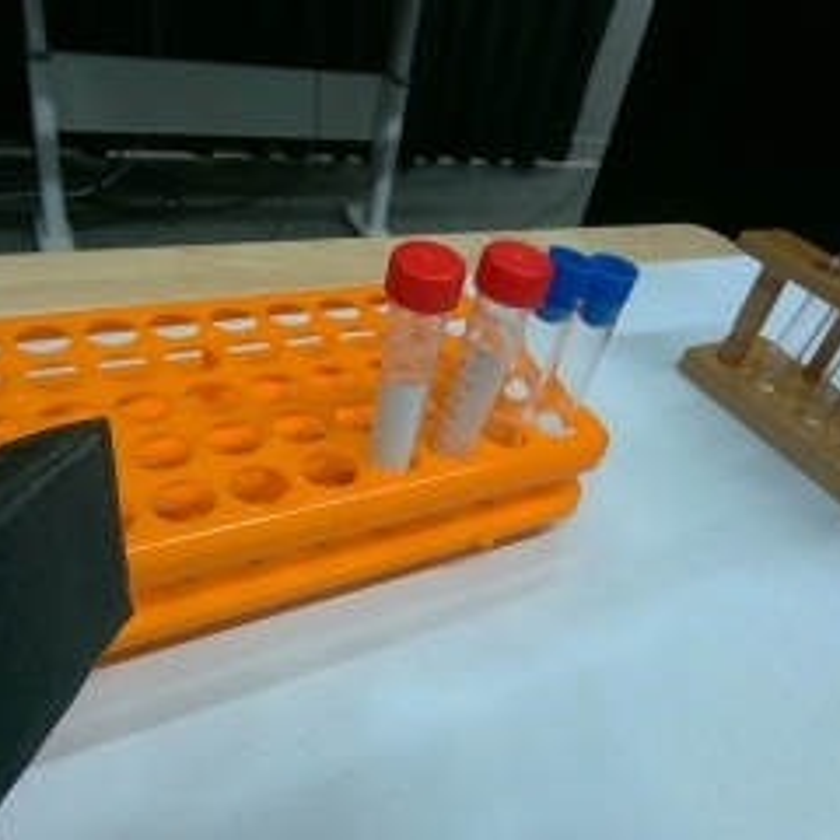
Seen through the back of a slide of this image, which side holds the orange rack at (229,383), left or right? right
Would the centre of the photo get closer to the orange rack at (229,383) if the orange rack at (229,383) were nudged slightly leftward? no
